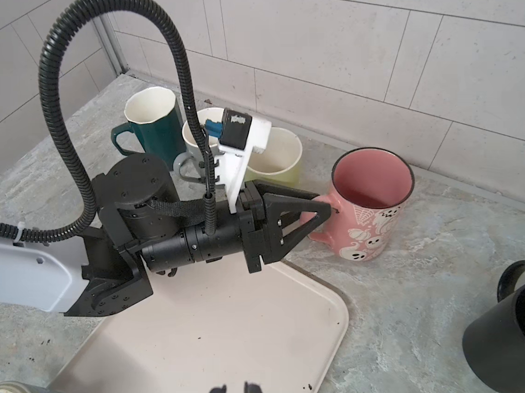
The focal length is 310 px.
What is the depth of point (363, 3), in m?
0.408
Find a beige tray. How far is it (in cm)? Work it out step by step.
Position in the image: (227, 326)
Edges: (61, 371), (328, 366)
Apparent size = √((328 - 61)² + (371 - 366)²) = 267 px
Physical size ≈ 33.0 cm
Distance = focal length × physical size / apparent size = 310 × 33.0 / 267 = 38.3 cm
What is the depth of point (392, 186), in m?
0.372
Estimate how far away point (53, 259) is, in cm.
26.3
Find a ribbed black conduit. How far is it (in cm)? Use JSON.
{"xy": [66, 23], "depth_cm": 13.9}
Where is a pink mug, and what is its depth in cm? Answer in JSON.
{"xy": [371, 177], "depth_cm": 38.8}
